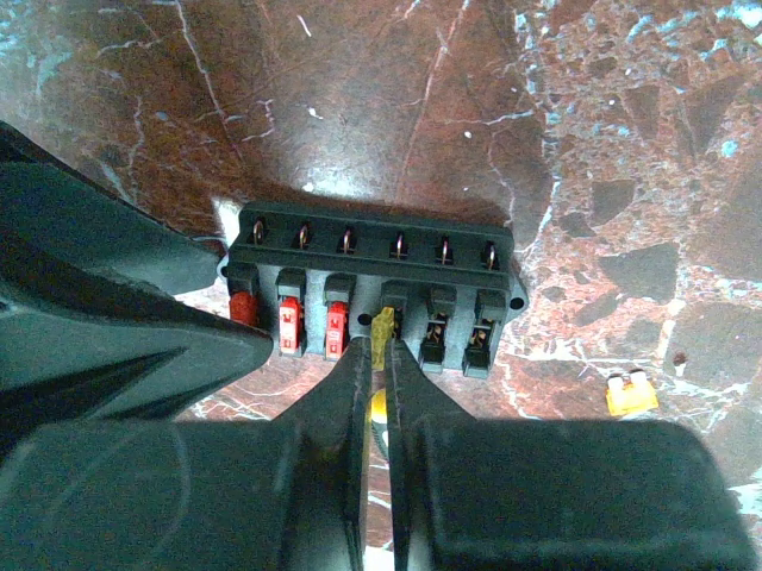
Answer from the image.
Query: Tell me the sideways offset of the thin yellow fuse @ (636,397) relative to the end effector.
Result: right 11.1 cm
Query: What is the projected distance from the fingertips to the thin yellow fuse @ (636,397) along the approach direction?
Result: 0.7 cm
